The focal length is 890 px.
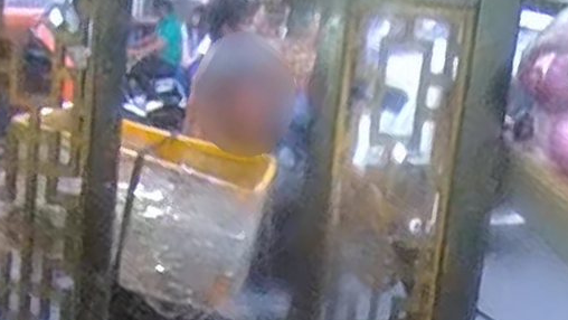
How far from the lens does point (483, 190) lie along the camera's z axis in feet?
2.861

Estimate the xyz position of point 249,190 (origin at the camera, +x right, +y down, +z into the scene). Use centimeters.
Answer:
(-10.8, 9.9, 281.6)

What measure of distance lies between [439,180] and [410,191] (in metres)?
0.033

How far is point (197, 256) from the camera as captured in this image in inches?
109.38

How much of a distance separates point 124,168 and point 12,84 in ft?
5.524

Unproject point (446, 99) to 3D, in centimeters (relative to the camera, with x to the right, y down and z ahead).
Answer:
(16.0, -5.9, 88.2)

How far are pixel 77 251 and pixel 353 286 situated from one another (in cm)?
29.5

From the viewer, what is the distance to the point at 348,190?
90.7 cm

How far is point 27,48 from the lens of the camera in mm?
873

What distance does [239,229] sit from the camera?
2.809 m

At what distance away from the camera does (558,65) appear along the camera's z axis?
0.639 meters

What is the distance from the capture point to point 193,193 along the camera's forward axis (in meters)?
2.689

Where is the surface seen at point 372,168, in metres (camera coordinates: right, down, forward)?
(0.090, 0.009, 0.904)

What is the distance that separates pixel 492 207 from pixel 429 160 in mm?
81

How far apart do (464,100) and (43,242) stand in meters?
0.457

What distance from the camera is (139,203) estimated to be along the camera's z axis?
8.507 ft

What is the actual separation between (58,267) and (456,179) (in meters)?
0.425

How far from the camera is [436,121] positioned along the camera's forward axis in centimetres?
88.9
